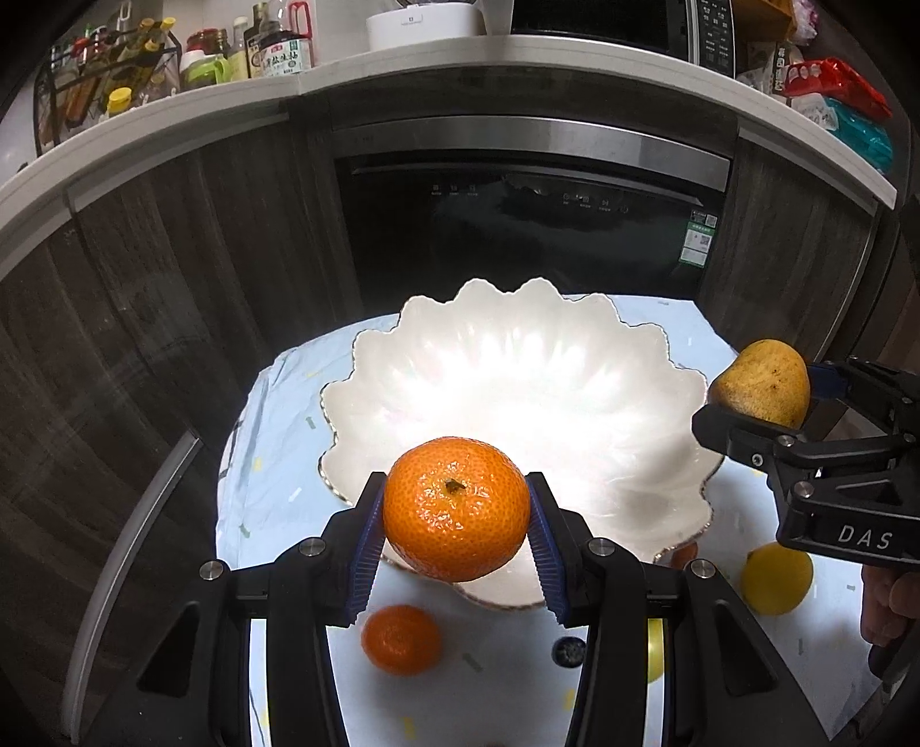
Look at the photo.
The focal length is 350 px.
Prompt: If the aim is to nudge the mandarin at (455, 499) so it ends up nearer the lemon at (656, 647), should the gripper contact the mandarin at (455, 499) on its left or right side from the camera's perspective?
Response: Left

Prompt: If I poke the lemon on its right side, will it slide toward the centre of the photo?
Response: Yes

Prompt: Suppose one were moved onto the camera's line of sight to the other, both keeping their distances. Which of the mandarin at (455, 499) or the lemon would be blocked?
Response: The lemon

Prompt: After turning the picture upside down, would the lemon end up nearer the bottom edge than the mandarin at (455, 499)?
Response: No

